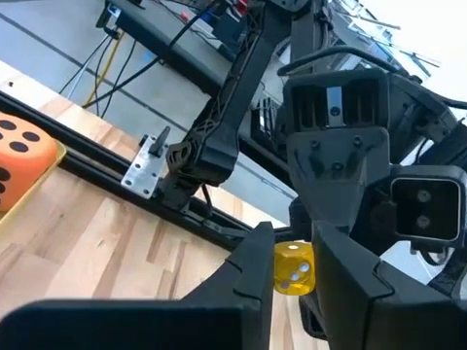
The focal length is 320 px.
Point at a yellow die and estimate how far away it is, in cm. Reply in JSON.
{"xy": [294, 254], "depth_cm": 9.9}
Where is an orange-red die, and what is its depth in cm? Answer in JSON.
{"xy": [4, 151], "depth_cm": 31.9}
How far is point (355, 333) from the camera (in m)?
0.07
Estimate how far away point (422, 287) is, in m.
0.06
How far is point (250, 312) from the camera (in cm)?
4.1
